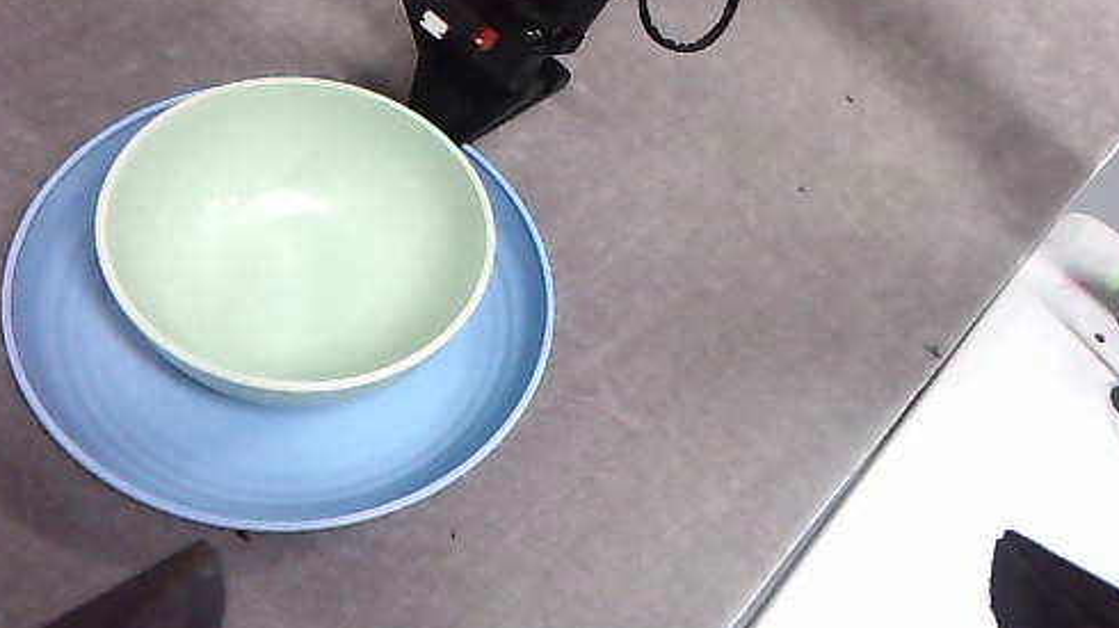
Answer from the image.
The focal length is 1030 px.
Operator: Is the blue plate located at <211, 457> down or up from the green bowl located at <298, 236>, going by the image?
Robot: down
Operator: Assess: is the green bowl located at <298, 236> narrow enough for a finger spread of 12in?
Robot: yes
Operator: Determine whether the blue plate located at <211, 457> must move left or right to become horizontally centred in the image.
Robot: right
